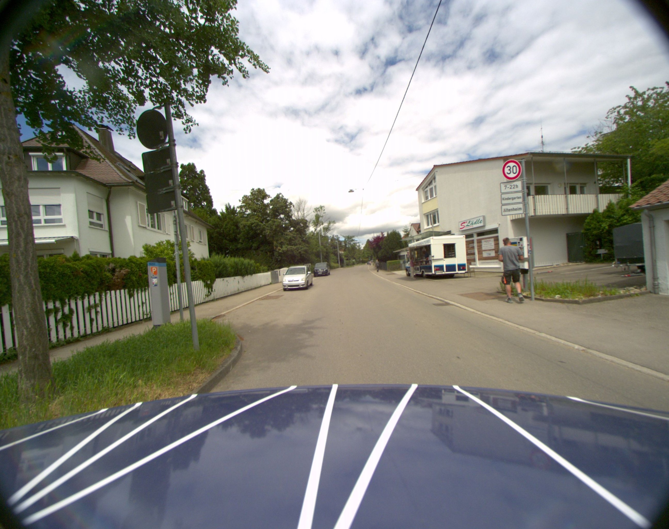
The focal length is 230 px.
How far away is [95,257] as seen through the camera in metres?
12.0

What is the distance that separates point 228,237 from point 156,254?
694 inches

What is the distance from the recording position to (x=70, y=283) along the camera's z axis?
18.4ft

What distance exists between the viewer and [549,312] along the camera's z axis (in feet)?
20.5

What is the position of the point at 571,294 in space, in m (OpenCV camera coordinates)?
(6.63, 0.77, 6.62)

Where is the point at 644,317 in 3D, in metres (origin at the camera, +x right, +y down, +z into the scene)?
(6.92, 1.13, 5.27)

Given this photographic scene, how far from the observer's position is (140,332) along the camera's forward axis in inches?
262

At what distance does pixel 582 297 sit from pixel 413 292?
6.21m

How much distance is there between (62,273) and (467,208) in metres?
22.2

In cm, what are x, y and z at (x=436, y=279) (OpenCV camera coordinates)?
(704, 87, 1652)

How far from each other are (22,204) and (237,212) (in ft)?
68.1

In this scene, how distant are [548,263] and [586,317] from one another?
44.7ft

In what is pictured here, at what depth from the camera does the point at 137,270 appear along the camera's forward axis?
296 inches

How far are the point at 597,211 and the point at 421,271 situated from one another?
36.5ft

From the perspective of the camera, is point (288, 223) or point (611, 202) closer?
point (611, 202)

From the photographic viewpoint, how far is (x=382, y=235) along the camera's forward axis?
1573 inches

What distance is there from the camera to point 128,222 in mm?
13128

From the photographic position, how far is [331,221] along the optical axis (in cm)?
5499

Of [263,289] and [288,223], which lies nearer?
[263,289]

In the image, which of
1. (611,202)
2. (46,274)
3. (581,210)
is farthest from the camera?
(581,210)

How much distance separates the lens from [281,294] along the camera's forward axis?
14.6 m

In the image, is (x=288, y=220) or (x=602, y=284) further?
(x=288, y=220)

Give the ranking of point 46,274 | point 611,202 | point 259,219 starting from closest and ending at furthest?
point 46,274 < point 611,202 < point 259,219
